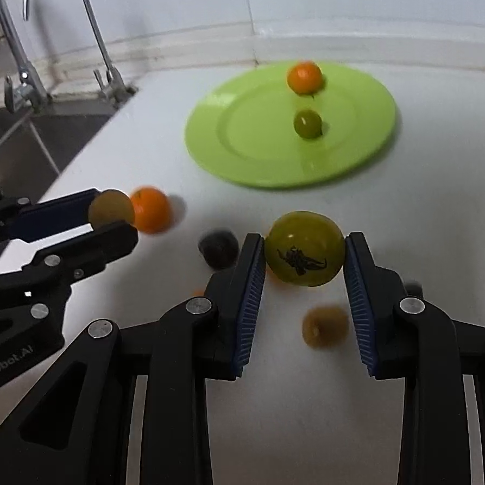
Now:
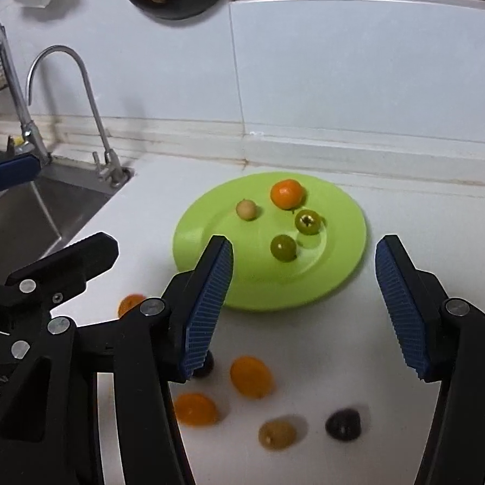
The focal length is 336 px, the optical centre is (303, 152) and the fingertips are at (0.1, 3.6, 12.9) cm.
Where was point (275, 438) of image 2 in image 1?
[324, 327]
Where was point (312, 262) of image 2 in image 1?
[338, 138]
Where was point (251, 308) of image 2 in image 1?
[276, 184]
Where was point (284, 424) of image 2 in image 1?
[333, 308]
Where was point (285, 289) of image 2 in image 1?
[311, 164]
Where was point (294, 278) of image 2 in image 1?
[320, 153]
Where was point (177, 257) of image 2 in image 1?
[191, 149]
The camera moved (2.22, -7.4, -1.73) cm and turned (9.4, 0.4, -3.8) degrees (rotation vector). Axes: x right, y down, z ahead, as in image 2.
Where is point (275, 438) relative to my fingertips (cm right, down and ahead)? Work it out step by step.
Match in image 1: (324, 327)
Lens distortion: too large to triangulate
Depth ≈ 16.9 cm
Right of the camera ≈ -1.9 cm
Down from the camera ≈ 19.9 cm
Offset = (right, down, depth) - fingertips = (-1.9, 19.9, 16.9) - (0.1, 3.6, 12.9) = (-2.0, 16.3, 4.0) cm
If I closed now, would that point be between the fingertips? no
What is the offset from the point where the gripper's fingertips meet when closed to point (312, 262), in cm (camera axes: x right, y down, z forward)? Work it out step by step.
Match in image 1: (338, 138)
Lens distortion: too large to triangulate
Depth ≈ 33.7 cm
Right of the camera ≈ 0.9 cm
Down from the camera ≈ 11.5 cm
Offset = (right, down, depth) - fingertips = (0.9, 11.5, 33.7) - (0.1, 3.6, 12.9) = (0.8, 7.9, 20.8) cm
If I closed now, would that point be between the fingertips? no
